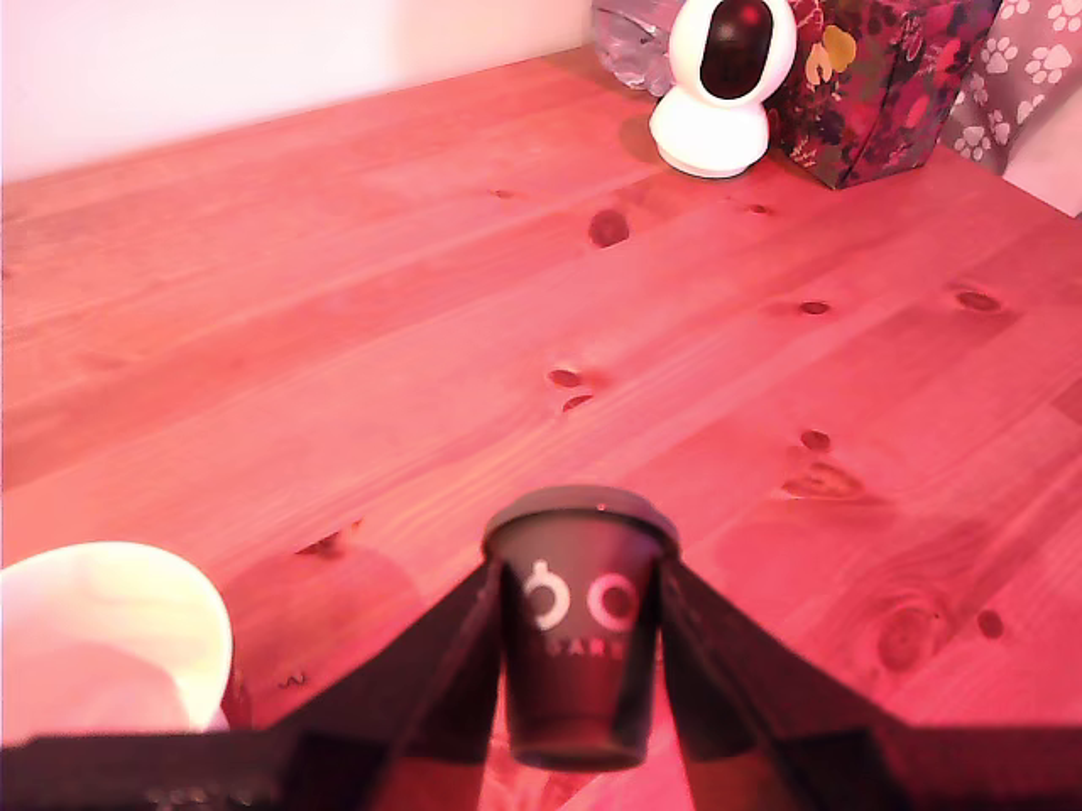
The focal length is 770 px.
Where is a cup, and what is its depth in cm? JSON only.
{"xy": [580, 548], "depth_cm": 11.8}
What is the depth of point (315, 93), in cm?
54.1
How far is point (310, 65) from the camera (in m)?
0.53
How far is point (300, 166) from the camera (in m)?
0.50
